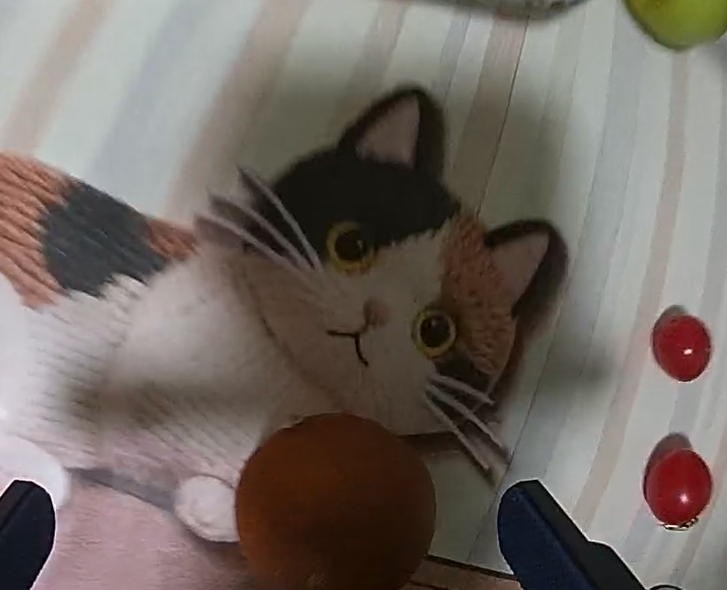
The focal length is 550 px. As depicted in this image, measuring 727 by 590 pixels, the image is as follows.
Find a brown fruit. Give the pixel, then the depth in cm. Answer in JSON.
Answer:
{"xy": [335, 507], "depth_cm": 12.0}

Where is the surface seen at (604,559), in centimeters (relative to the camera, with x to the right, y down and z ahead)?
(4.3, 4.4, 8.0)

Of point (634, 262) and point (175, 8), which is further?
point (634, 262)

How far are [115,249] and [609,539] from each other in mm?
221

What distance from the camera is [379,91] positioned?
0.18 m

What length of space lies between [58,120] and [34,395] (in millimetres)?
90

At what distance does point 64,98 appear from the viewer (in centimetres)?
15.2

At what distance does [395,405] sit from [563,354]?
69 mm

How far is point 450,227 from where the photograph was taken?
0.604 feet

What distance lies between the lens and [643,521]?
20.5 cm

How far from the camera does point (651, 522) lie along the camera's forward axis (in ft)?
0.68

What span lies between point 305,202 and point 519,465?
11.9 centimetres

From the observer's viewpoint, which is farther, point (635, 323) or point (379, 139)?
point (635, 323)

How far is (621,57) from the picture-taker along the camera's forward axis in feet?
0.70

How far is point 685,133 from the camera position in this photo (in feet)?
0.73

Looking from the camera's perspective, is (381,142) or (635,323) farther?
(635,323)

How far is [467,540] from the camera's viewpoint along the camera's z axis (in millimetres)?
181

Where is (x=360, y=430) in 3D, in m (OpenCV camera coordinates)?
(0.000, 0.035, 0.139)
